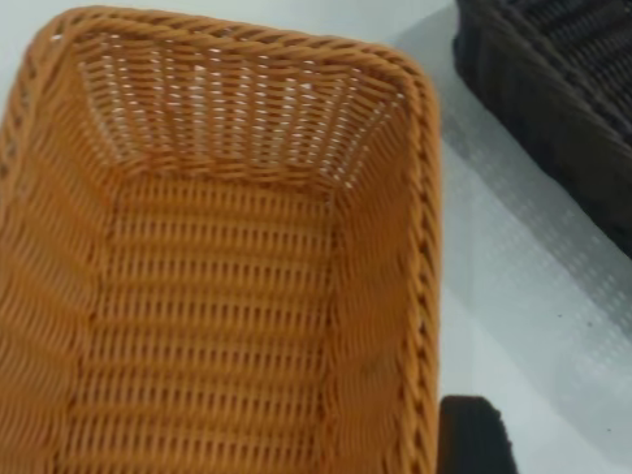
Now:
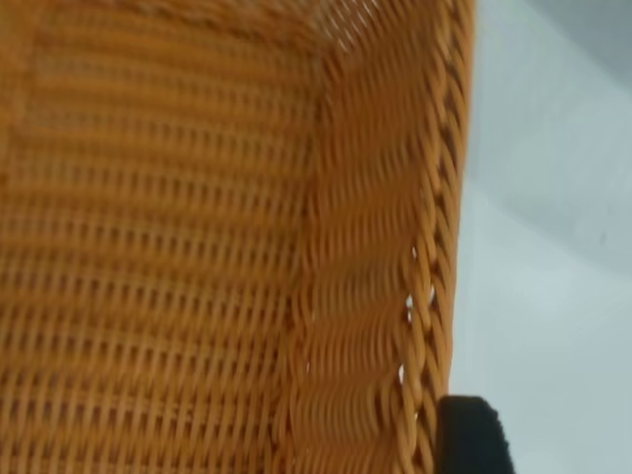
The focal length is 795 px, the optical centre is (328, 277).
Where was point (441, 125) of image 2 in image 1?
[419, 242]
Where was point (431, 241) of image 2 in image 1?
[416, 332]
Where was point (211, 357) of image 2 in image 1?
[259, 445]
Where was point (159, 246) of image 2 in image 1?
[213, 359]
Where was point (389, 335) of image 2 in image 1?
[390, 410]
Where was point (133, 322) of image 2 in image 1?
[196, 421]
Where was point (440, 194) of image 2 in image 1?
[422, 295]
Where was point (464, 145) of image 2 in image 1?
[439, 256]
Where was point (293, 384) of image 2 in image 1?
[326, 462]
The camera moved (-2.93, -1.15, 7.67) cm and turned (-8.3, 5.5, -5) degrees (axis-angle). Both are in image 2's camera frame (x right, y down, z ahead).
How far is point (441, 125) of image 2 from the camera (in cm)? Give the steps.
In image 1: (419, 242)
Lens distortion: small
Corrected for the turn = (419, 242) rotated by (8.3, -5.5, 5) degrees = (351, 131)
Parallax in x = 351 - 441 = -90 px
Pixels from centre = 351 - 328 = 23 px
Depth = (focal length * move right - pixels from centre * move ahead) / parallax = (795 * (-2.93) - 23 * 7.67) / (-90) = (-2329.35 - 176.41) / (-90) = -2505.76 / (-90) = 27.8 cm
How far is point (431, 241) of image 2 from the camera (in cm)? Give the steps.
In image 1: (416, 332)
Lens distortion: small
Corrected for the turn = (416, 332) rotated by (8.3, -5.5, 5) degrees = (339, 221)
Parallax in x = 339 - 431 = -92 px
Pixels from centre = 339 - 328 = 11 px
Depth = (focal length * move right - pixels from centre * move ahead) / parallax = (795 * (-2.93) - 11 * 7.67) / (-92) = (-2329.35 - 84.37) / (-92) = -2413.72 / (-92) = 26.2 cm
